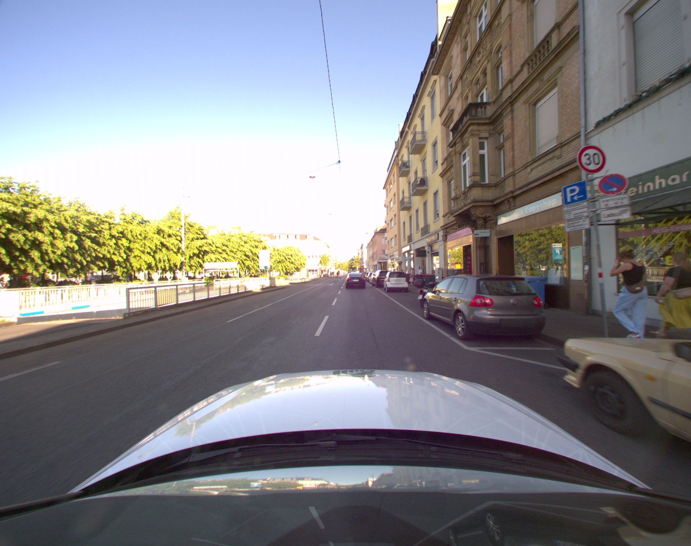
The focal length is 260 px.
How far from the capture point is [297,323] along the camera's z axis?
777cm

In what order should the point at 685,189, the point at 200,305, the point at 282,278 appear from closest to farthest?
the point at 685,189, the point at 200,305, the point at 282,278

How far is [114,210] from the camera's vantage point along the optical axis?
73.9 ft

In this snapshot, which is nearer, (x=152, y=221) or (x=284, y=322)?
(x=284, y=322)

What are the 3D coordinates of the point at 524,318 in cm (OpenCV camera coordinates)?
(355, 94, 526)

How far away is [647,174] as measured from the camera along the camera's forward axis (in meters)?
5.95

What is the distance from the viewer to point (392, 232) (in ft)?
138

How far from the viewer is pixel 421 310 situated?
10.0 m

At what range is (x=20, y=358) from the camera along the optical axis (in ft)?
17.4

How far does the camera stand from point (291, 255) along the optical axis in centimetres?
5132

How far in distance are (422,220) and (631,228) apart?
712 inches

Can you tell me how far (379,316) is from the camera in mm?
8849

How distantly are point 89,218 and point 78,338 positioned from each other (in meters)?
17.2

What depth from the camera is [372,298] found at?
14.6m

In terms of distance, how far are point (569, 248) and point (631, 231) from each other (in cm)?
173

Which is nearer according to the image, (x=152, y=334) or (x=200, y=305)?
(x=152, y=334)

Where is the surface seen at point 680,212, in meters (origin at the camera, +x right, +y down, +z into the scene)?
(6.89, -1.22, 5.40)

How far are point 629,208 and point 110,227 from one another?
99.9ft

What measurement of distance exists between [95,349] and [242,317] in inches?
153

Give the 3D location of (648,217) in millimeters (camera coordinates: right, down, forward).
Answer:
(6859, -1223, 5943)

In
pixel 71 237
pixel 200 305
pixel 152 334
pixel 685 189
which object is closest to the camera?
pixel 685 189

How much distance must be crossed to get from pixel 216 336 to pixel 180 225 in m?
26.3

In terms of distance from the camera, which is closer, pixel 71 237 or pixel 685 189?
pixel 685 189
